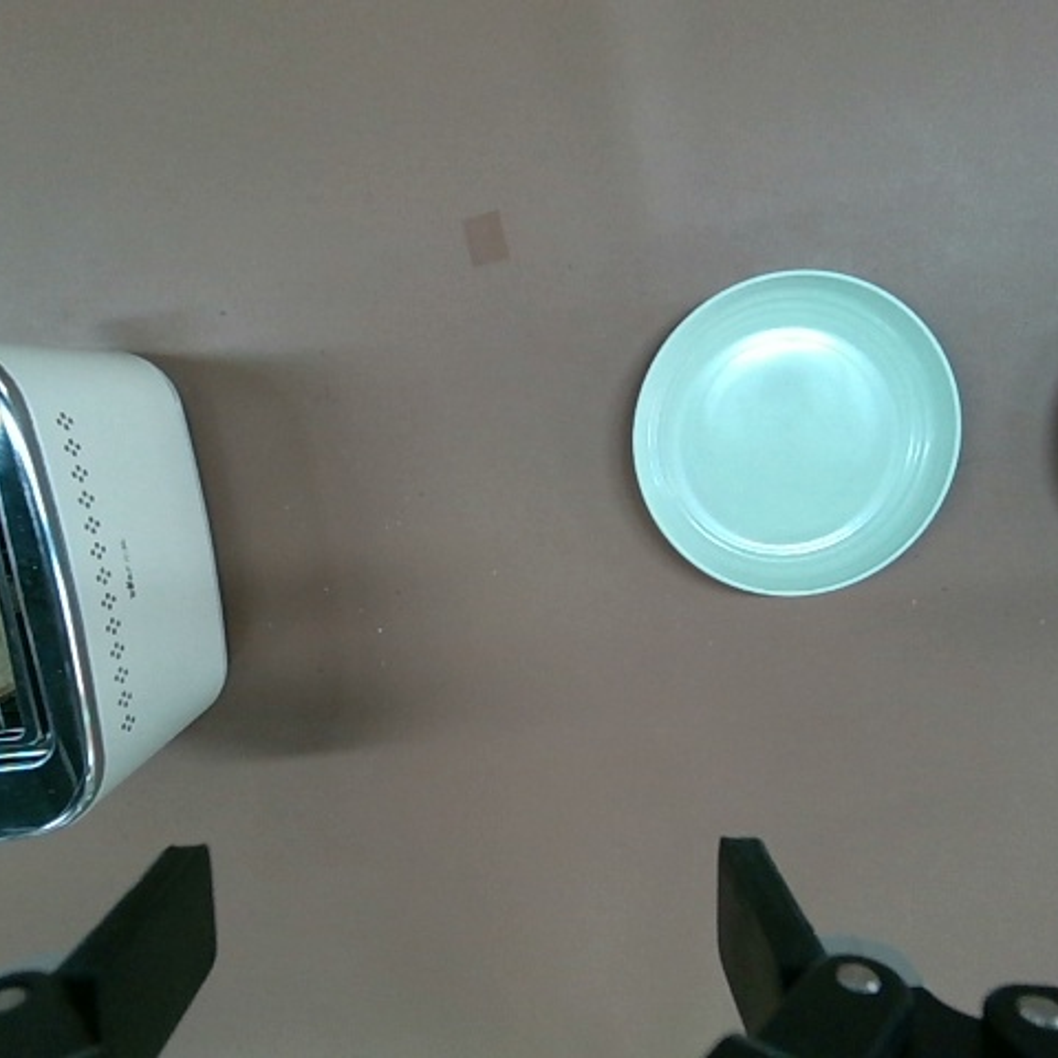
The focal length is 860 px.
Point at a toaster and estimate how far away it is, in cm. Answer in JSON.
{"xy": [23, 585], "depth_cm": 40.0}
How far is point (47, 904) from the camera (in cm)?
63.3
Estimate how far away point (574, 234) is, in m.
0.530
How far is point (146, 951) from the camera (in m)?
0.124
